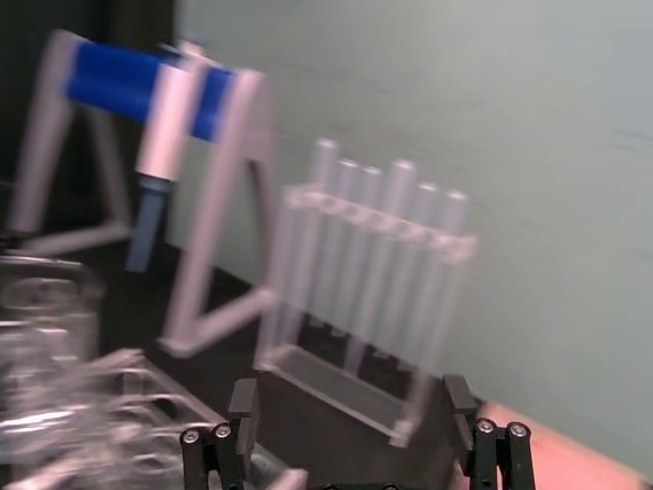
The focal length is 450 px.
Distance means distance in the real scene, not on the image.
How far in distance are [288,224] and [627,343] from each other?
0.55 metres

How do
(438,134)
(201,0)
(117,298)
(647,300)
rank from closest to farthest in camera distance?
(117,298) < (647,300) < (438,134) < (201,0)

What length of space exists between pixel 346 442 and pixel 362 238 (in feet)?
0.58

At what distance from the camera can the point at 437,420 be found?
17.04 inches

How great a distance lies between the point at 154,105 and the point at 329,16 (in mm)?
450

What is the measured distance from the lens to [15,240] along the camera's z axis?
1.390 ft

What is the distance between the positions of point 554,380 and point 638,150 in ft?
1.19

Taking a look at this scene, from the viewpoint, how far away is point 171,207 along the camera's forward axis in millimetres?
1126

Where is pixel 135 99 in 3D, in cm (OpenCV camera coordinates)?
(-20.6, -15.8, 48.1)

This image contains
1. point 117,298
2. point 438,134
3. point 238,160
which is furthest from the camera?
point 438,134

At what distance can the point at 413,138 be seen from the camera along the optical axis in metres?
0.75

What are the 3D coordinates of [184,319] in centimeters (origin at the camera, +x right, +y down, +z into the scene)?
(-14.1, 7.4, 44.4)

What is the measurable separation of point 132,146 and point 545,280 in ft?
2.87

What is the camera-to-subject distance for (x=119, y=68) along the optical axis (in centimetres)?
49.2

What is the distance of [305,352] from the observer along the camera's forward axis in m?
0.50

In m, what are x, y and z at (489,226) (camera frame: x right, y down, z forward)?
(0.256, -0.029, 0.715)

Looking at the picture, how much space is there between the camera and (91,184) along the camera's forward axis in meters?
0.99

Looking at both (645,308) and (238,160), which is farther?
(645,308)

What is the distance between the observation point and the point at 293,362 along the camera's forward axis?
468 mm

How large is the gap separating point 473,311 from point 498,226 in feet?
0.50

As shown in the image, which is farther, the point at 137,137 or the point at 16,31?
the point at 137,137

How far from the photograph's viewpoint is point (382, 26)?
0.74 m
